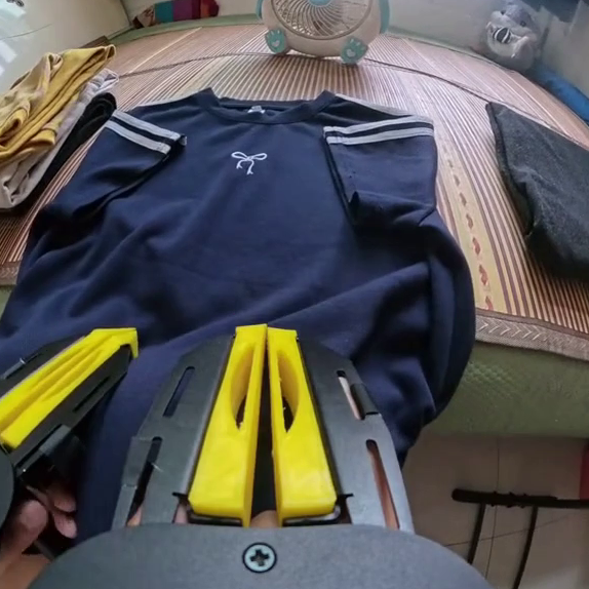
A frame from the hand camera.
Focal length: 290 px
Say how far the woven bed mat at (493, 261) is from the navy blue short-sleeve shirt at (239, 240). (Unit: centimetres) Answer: around 27.8cm
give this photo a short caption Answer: gripper over a navy shirt
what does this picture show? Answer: it shows black and yellow grippers in front of a dark blue shirt laid out on a bed, with folded clothes nearby.
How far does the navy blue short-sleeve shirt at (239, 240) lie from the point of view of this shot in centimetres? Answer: around 28.7cm
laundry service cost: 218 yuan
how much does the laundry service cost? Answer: the laundry service costs 218 yuan.
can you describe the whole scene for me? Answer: a navy short-sleeve shirt with striped sleeves and a little bow on the chest is spread out on a bed with a striped woven mat. folded clothes sit on either side, and a fan stands toward the back. black and yellow gripper jaws reach in from the bottom of the view.
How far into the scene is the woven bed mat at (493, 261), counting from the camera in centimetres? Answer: around 28.3cm
